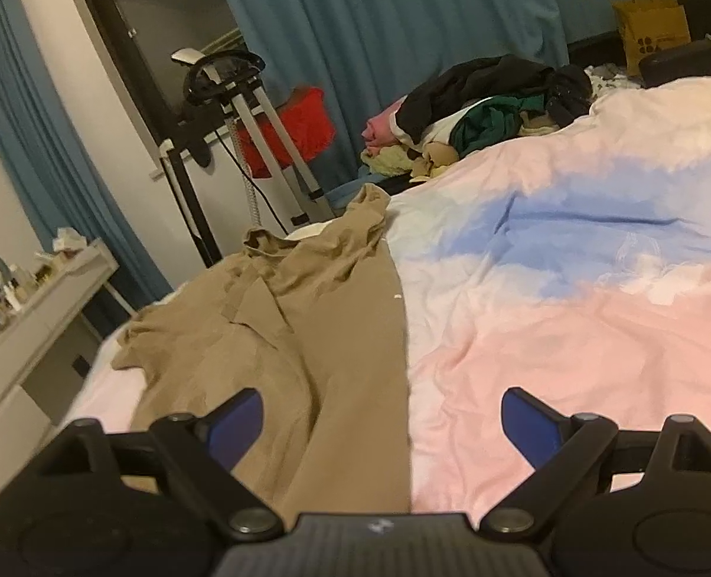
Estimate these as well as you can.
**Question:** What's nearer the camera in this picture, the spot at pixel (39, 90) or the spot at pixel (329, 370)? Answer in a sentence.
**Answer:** Depth-wise, of the spot at pixel (39, 90) and the spot at pixel (329, 370), the nearer is the spot at pixel (329, 370).

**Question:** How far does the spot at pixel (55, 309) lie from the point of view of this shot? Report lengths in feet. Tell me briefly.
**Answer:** The depth of the spot at pixel (55, 309) is 4.6 ft.

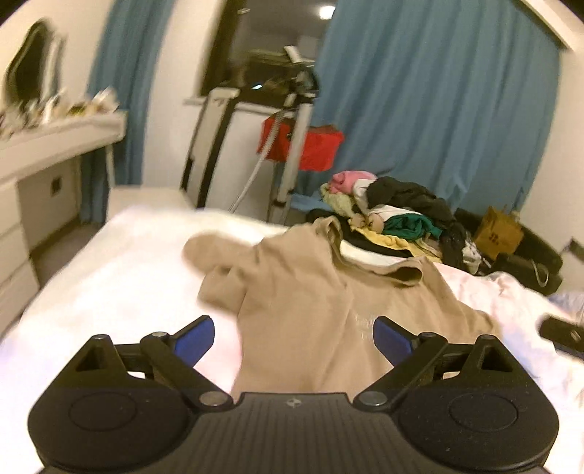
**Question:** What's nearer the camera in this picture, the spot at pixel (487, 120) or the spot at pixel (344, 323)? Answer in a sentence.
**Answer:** Depth-wise, of the spot at pixel (487, 120) and the spot at pixel (344, 323), the nearer is the spot at pixel (344, 323).

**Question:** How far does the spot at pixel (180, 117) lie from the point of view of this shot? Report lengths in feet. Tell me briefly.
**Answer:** The depth of the spot at pixel (180, 117) is 4.7 ft.

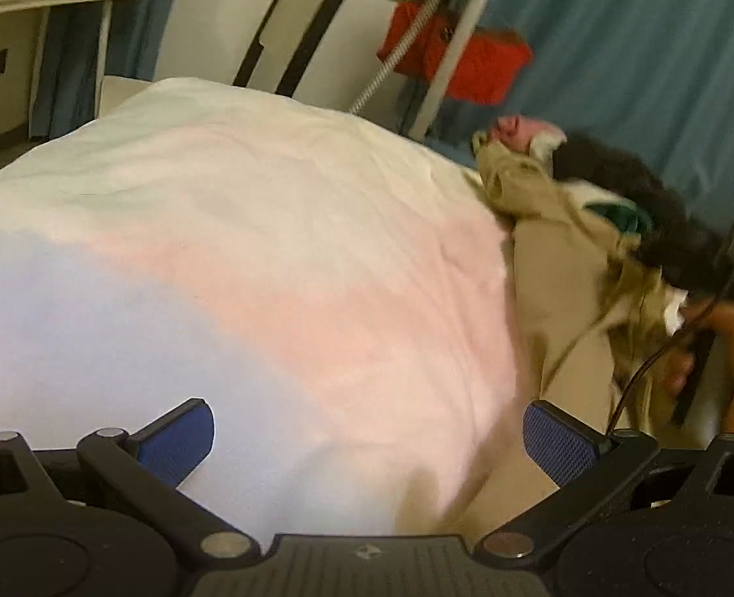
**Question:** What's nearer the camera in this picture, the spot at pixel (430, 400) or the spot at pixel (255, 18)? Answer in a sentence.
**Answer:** Depth-wise, of the spot at pixel (430, 400) and the spot at pixel (255, 18), the nearer is the spot at pixel (430, 400).

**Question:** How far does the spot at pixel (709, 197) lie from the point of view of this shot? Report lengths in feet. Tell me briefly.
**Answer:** The depth of the spot at pixel (709, 197) is 4.9 ft.

